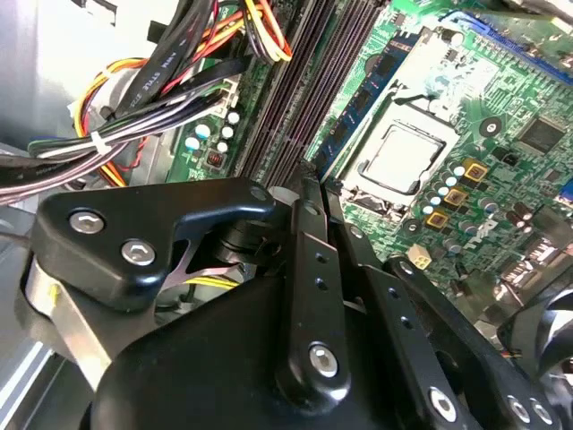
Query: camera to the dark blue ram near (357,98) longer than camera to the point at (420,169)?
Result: No
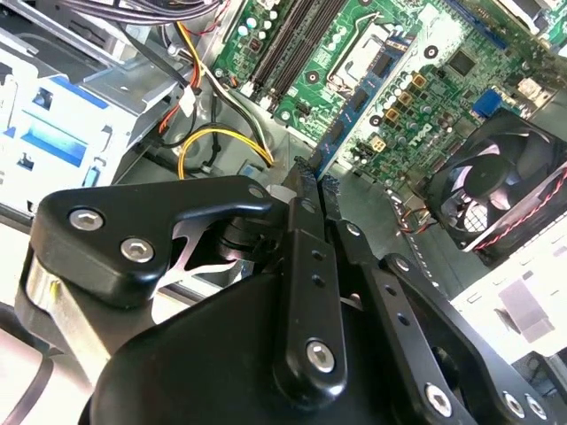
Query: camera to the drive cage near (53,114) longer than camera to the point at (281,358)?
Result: Yes
